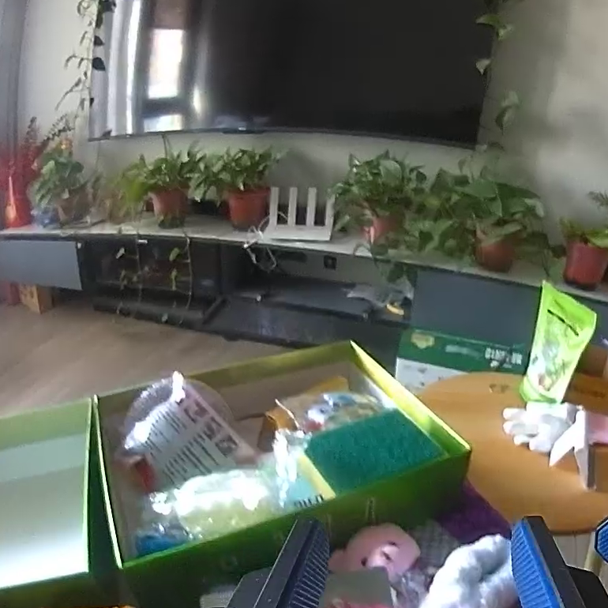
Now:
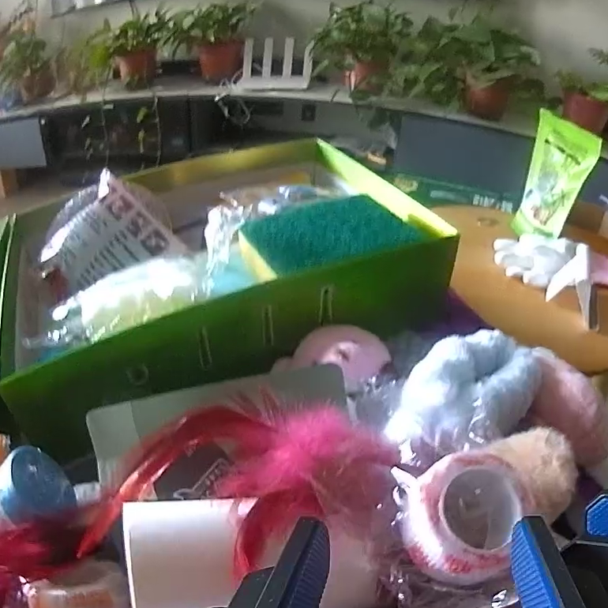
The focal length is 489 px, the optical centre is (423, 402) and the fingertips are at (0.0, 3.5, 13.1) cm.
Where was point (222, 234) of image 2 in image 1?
[289, 455]
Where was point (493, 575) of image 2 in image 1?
out of view
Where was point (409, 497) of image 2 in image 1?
out of view
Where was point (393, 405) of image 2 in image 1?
[423, 595]
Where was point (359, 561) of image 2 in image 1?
out of view
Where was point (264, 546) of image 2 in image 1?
out of view
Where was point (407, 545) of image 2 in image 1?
out of view
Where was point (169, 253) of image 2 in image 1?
[240, 456]
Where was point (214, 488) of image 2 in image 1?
out of view
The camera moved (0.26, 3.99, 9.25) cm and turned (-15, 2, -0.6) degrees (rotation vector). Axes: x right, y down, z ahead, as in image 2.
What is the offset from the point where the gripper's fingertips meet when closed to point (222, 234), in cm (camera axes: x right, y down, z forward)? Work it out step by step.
Match in image 1: (289, 455)
Lens distortion: too large to triangulate
Depth ≈ 23.7 cm
Right of the camera ≈ -10.9 cm
Down from the camera ≈ -9.1 cm
From the fingertips = (right, down, depth) − fingertips = (-10.9, -9.1, 23.7) − (0.0, 3.5, 13.1) = (-10.9, -12.6, 10.6) cm
If I closed now, would that point be between the fingertips? no
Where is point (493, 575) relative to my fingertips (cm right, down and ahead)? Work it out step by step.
Match in image 1: out of view, so can't triangulate
Depth ≈ 13.7 cm
Right of the camera ≈ 2.1 cm
Down from the camera ≈ 5.1 cm
From the fingertips = (right, down, depth) − fingertips = (2.1, 5.1, 13.7) − (0.0, 3.5, 13.1) = (2.1, 1.6, 0.6) cm
If I closed now, would that point be between the fingertips? maybe
